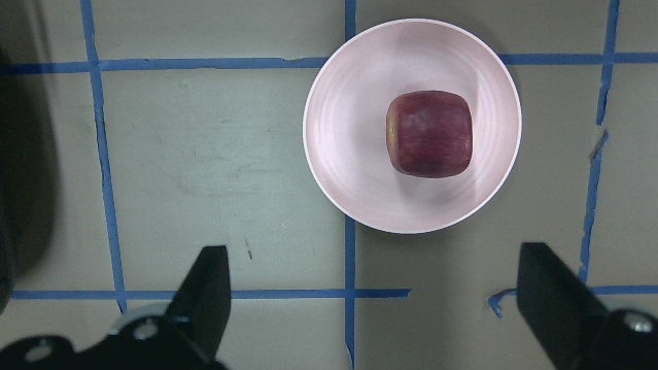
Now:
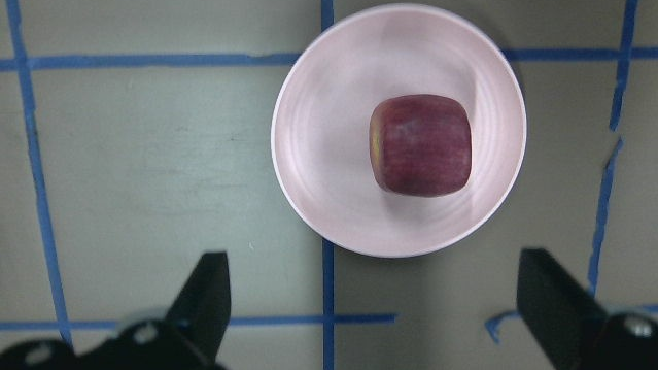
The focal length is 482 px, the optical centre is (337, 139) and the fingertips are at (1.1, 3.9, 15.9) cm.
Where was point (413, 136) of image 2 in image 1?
[423, 124]
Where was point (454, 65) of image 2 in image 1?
[459, 67]
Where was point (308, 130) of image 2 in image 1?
[334, 122]
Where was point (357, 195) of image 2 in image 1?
[376, 178]
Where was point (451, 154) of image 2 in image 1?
[455, 138]
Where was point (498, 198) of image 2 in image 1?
[498, 182]
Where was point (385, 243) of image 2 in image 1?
[400, 221]
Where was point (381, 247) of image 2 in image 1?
[397, 225]
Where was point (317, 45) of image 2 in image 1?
[342, 51]
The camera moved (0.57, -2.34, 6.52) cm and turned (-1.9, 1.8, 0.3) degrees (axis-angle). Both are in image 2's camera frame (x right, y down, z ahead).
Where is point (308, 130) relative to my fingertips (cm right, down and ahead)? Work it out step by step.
In image 1: (334, 122)
Lens distortion: small
Corrected for the turn = (334, 122) rotated by (1.9, -1.8, -0.3) degrees = (319, 106)
Shift in y = 106 − 130 = -24 px
Pixels from centre = 106 − 139 = -33 px
Depth = (focal length × move down − pixels from centre × move ahead) / shift = (482 × (-2.34) − (-33) × 6.52) / (-24) = (-1127.88 − (-215.16)) / (-24) = -912.72 / (-24) = 38.0 cm
Right of the camera = (x − centre x) × depth / focal length = (308 − 337) × 38.0 / 482 = -2.3 cm
Down from the camera = (y − centre y) × depth / focal length = (130 − 139) × 38.0 / 482 = -0.7 cm
From the fingertips = (right, down, depth) − fingertips = (-2.3, -0.7, 38.0) − (1.1, 3.9, 15.9) = (-3.4, -4.6, 22.1) cm
Is that point where the fingertips would close? no
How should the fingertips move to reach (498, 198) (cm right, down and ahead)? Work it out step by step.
In image 1: (498, 182)
Lens distortion: small
Corrected for the turn = (498, 182) rotated by (1.9, -1.8, -0.3) degrees = (481, 165)
Shift in y = 165 − 198 = -33 px
Pixels from centre = 165 − 139 = 26 px
Depth = (focal length × move down − pixels from centre × move ahead) / shift = (482 × (-2.34) − 26 × 6.52) / (-33) = (-1127.88 − 169.52) / (-33) = -1297.4 / (-33) = 39.3 cm
Right of the camera = (x − centre x) × depth / focal length = (498 − 337) × 39.3 / 482 = 13.1 cm
Down from the camera = (y − centre y) × depth / focal length = (198 − 139) × 39.3 / 482 = 4.8 cm
From the fingertips = (right, down, depth) − fingertips = (13.1, 4.8, 39.3) − (1.1, 3.9, 15.9) = (12.0, 0.9, 23.4) cm
Is that point where the fingertips would close? no
